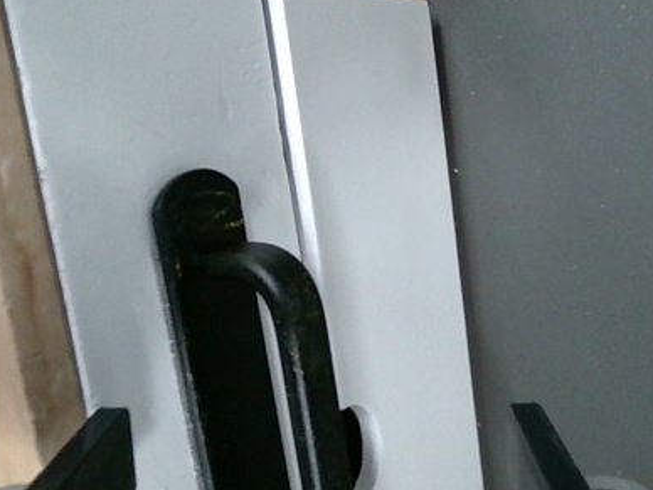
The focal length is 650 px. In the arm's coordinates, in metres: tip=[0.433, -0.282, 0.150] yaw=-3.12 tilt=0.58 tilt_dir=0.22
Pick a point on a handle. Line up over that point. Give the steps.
Handle: at (300, 416)
Where the gripper would land: (322, 449)
Offset right in the picture: about -0.003 m
Offset up in the picture: about 0.011 m
Picture right, in the arm's axes = (cos(yaw), sin(yaw)) = (cos(-3.12), sin(-3.12)) = (-1.000, -0.022)
Picture up, in the arm's axes = (-sin(yaw), cos(yaw)) = (0.022, -1.000)
Move = offset right * picture right + offset up * picture up = -0.003 * (-1.000, -0.022) + 0.011 * (0.022, -1.000) = (0.003, -0.011) m
Target = tip + move = (0.433, -0.282) + (0.003, -0.011) = (0.436, -0.293) m
Length of the move = sqrt(0.003^2 + (-0.011)^2) = 0.011 m
Already lined up (within 0.02 m)? 0.011 < 0.02, so yes
